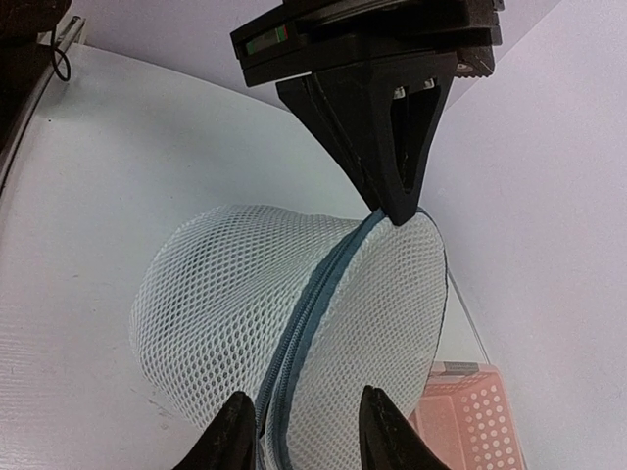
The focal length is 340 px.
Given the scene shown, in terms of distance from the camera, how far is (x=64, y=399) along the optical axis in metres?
0.17

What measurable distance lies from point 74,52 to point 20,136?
0.666 ft

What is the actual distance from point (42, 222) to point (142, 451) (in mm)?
200

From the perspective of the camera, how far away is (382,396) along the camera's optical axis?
0.08 m

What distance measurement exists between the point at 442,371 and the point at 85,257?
34.7cm

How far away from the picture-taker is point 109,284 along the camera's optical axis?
24.0cm

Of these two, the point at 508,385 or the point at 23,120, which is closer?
the point at 23,120

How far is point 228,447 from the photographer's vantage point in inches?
2.51

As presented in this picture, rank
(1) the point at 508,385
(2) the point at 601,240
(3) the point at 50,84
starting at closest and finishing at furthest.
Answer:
1. (3) the point at 50,84
2. (2) the point at 601,240
3. (1) the point at 508,385

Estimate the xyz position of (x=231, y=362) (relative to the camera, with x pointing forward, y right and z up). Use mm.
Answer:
(112, -27, -45)

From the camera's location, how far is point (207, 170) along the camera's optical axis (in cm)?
39.0

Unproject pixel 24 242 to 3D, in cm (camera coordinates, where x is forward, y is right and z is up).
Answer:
(20.6, -22.9, -0.5)

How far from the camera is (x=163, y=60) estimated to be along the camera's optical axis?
0.47 m

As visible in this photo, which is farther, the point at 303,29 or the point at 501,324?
the point at 501,324

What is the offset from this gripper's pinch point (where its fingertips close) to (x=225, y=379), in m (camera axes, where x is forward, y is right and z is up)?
(0.017, -0.030, 0.000)

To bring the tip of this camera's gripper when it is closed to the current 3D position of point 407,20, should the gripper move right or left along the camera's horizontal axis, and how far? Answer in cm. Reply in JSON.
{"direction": "right", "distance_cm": 3.3}

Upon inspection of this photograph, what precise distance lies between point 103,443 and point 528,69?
35.83 inches

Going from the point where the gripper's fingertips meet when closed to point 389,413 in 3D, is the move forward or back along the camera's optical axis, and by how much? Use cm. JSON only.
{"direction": "back", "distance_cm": 1.9}

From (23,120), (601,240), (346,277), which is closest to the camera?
(346,277)

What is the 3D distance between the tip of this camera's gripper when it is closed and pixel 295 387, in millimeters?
7

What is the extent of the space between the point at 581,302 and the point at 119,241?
2.310 ft

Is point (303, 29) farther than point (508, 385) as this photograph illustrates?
No

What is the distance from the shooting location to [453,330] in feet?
1.72

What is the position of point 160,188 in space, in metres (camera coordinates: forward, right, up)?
(0.330, -0.154, 0.050)

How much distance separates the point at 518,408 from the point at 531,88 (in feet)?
2.19

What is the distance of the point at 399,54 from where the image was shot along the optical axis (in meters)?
0.10

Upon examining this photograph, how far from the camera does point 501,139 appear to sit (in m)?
0.63
